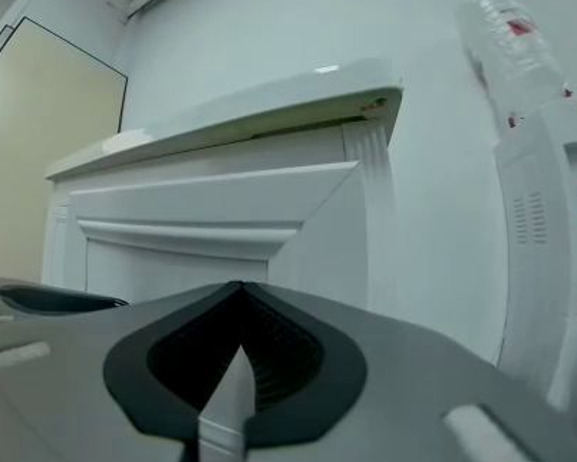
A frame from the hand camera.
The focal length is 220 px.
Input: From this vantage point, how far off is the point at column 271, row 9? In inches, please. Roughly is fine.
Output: 30 inches.
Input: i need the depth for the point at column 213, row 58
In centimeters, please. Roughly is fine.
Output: 86 centimeters.
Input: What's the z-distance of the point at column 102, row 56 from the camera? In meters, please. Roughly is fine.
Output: 1.02 meters.
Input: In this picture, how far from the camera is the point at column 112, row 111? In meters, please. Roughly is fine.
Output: 1.03 meters.
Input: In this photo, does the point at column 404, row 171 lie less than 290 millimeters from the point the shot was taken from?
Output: No.
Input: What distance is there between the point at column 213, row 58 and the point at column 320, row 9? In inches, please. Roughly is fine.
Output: 24 inches.
